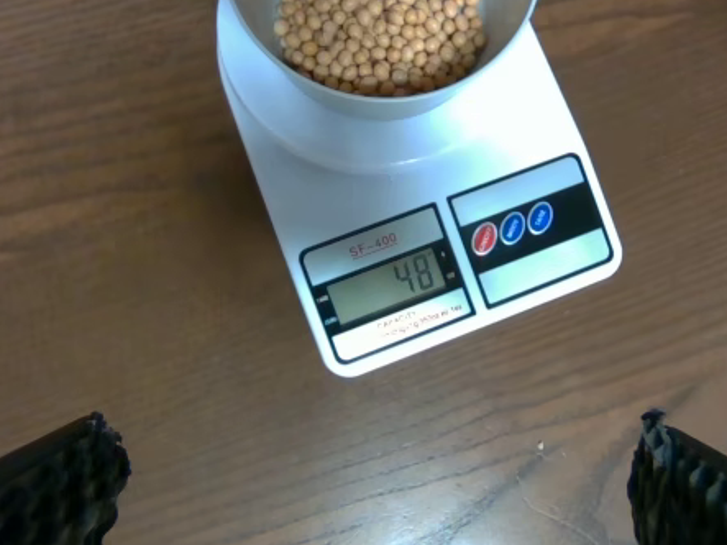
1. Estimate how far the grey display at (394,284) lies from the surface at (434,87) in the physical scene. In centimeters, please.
8.9 cm
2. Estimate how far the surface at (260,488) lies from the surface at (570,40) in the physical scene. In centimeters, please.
28.3 cm
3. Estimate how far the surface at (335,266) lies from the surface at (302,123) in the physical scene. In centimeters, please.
6.5 cm
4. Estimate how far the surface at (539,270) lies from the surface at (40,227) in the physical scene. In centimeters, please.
24.2 cm
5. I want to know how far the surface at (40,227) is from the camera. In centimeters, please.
26.2 cm
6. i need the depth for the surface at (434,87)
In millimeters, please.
224 mm
